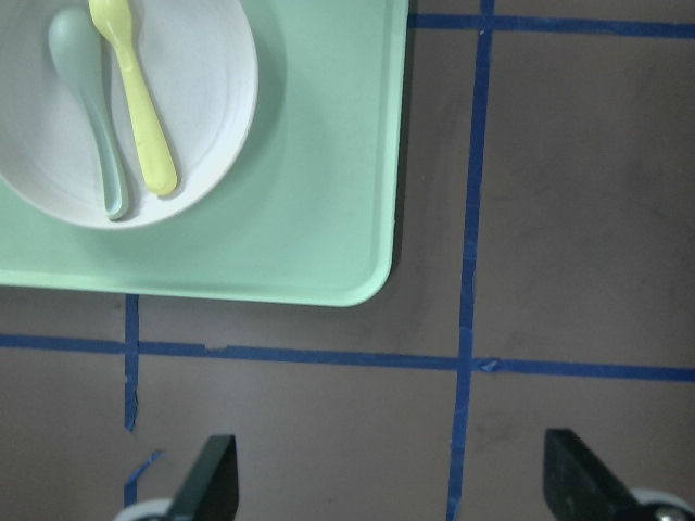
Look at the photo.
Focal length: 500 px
Horizontally, the plate near column 197, row 49 is offset from the gripper to the left.
Only counting the approach direction, the plate near column 197, row 49 is forward of the fingertip plane by 20 cm.
